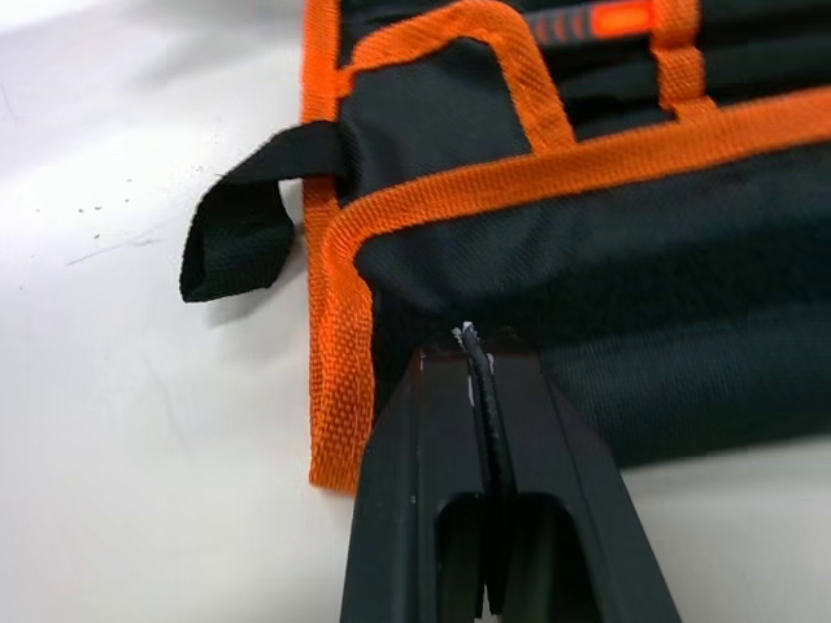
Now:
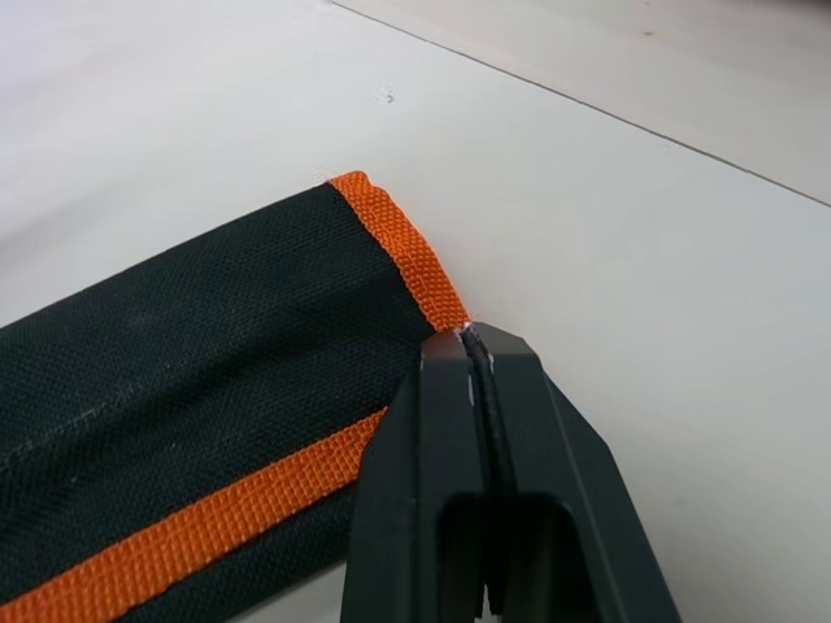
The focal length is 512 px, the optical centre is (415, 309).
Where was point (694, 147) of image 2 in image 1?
out of view
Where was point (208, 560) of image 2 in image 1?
out of view
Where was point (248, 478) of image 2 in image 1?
out of view
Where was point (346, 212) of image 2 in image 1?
moved
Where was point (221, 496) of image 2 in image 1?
out of view
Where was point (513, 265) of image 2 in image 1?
out of view
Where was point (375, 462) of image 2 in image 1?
on the gripper
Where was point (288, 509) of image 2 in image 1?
out of view
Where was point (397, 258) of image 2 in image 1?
moved
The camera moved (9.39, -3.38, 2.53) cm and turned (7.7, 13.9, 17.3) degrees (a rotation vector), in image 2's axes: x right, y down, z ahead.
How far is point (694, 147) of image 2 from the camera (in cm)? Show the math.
Same point in image 1: out of view, so can't triangulate
Estimated depth ≈ 15.4 cm
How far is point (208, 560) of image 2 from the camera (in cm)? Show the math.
Same point in image 1: out of view, so can't triangulate
Estimated depth ≈ 8.2 cm
